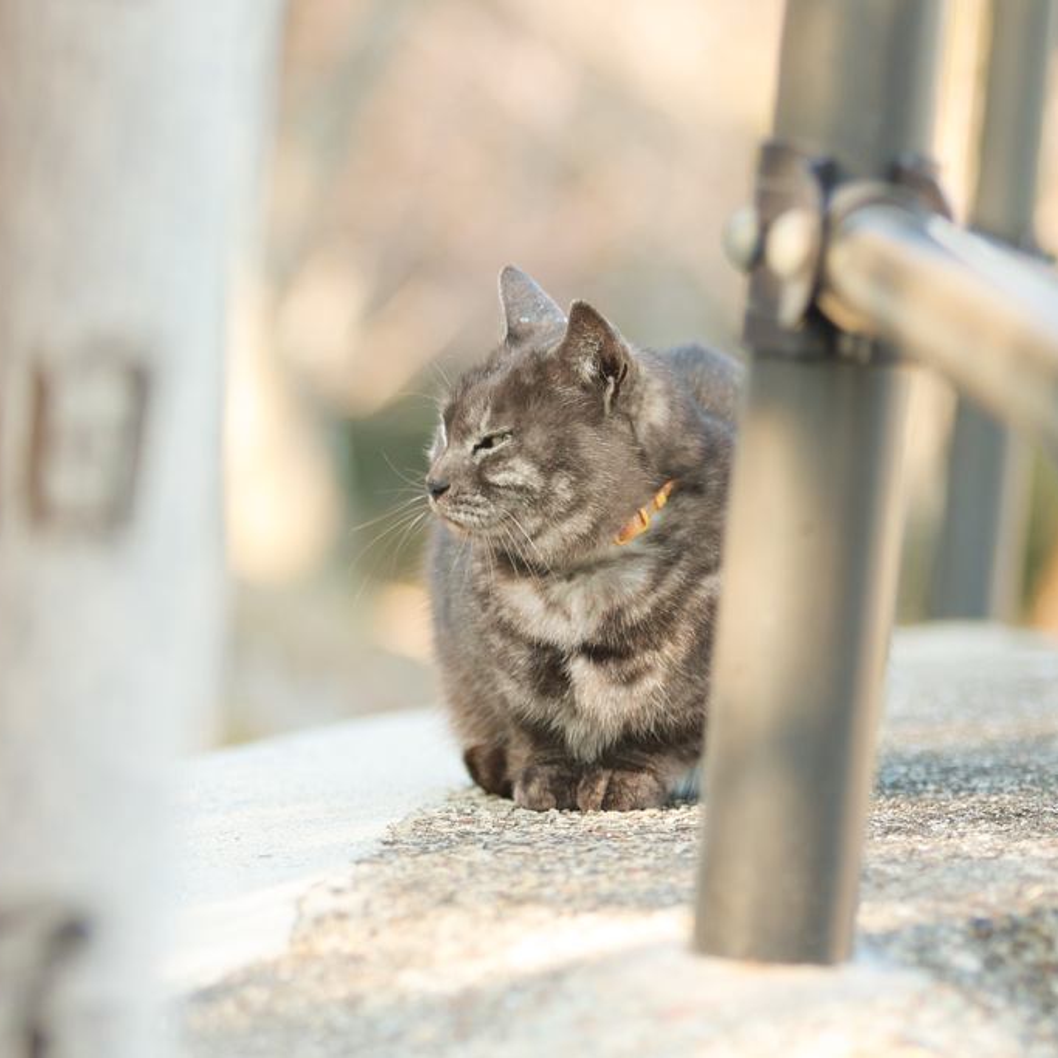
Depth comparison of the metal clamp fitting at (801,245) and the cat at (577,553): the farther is the cat.
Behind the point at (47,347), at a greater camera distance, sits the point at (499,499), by 512 mm.
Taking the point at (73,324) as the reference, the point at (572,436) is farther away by 514 mm.
